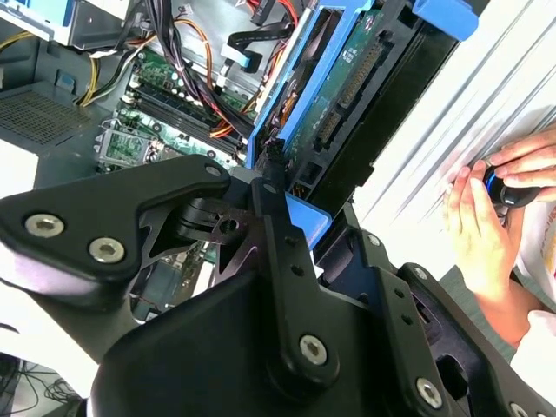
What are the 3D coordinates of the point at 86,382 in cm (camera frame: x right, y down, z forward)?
(-3.4, 3.1, 6.0)

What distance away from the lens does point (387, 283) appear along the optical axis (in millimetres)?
94

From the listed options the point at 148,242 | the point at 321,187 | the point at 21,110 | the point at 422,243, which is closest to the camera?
the point at 148,242

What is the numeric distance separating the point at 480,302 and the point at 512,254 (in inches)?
5.10

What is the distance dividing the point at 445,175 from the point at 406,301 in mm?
430

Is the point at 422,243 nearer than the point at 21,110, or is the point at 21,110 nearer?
the point at 21,110

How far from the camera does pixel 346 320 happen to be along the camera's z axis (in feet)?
0.273

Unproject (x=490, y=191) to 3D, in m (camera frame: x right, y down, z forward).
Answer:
(0.271, -0.019, 0.433)

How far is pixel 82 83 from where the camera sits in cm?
41.7

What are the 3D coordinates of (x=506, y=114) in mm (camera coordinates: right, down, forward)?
(287, -116, 426)

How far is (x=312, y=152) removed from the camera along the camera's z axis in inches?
5.01

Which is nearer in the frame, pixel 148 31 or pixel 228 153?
pixel 148 31

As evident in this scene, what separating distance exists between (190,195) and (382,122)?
6.9 centimetres

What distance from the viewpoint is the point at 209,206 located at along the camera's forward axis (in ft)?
0.336

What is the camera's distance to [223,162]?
45.1cm

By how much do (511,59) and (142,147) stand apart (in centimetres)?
45.6

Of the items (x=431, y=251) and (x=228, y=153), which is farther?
(x=431, y=251)

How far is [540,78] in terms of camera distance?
0.405m

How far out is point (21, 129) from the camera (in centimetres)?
32.5

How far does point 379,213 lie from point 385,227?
0.027 meters

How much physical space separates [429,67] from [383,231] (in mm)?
430

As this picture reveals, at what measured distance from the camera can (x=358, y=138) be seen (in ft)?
0.401

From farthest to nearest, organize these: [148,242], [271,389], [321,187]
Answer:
1. [321,187]
2. [148,242]
3. [271,389]
